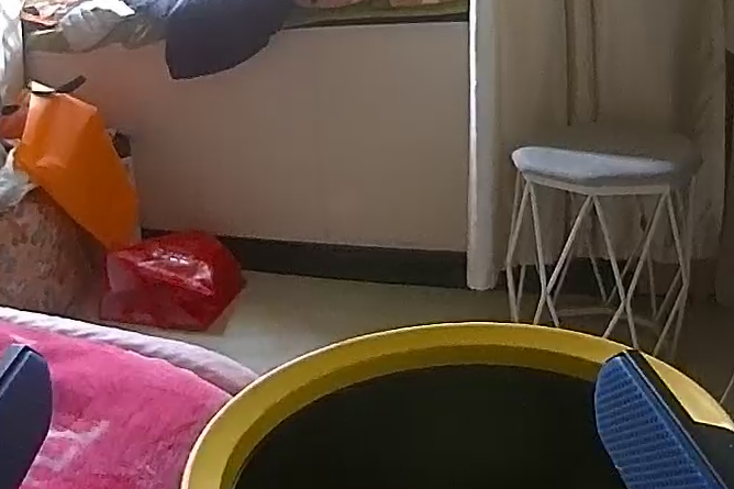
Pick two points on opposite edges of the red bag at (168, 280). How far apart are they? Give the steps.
Physical size ~ 34.8 cm
Opposite edges: (104, 277), (242, 285)
Size in the image = sqrt((242 - 104)**2 + (285 - 277)**2) = 138 px
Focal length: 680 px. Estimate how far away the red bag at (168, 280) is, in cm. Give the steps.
Depth = focal length * physical size / size in the image = 680 * 34.8 / 138 = 171.5 cm
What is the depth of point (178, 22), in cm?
164.9
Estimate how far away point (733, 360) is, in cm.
111.5
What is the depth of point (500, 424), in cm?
39.1
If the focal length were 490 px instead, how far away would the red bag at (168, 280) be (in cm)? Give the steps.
Depth = focal length * physical size / size in the image = 490 * 34.8 / 138 = 123.6 cm
